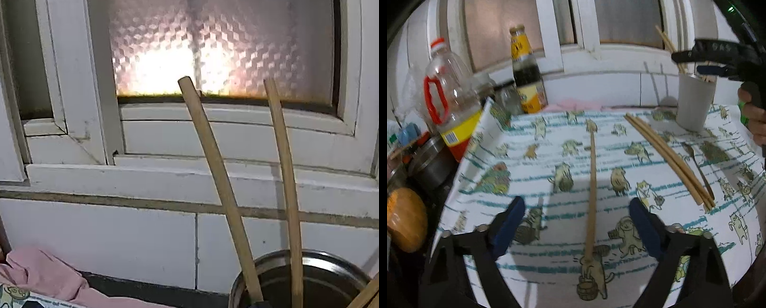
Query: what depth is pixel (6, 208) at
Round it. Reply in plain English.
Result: From the lens, pixel (6, 208) is about 0.32 metres away.
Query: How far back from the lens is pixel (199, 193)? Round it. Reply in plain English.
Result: Looking through the camera, pixel (199, 193) is about 0.28 metres away.
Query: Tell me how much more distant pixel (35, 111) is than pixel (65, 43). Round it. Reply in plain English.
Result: Behind pixel (65, 43), at a greater camera distance, sits pixel (35, 111), by 0.06 metres.
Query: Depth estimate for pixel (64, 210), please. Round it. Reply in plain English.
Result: From where the picture was taken, pixel (64, 210) is about 0.30 metres away.
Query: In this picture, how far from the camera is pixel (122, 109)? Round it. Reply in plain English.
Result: From where the picture was taken, pixel (122, 109) is about 0.33 metres away.
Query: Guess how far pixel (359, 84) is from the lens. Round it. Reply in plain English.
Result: The estimated depth of pixel (359, 84) from the camera is 0.27 metres.
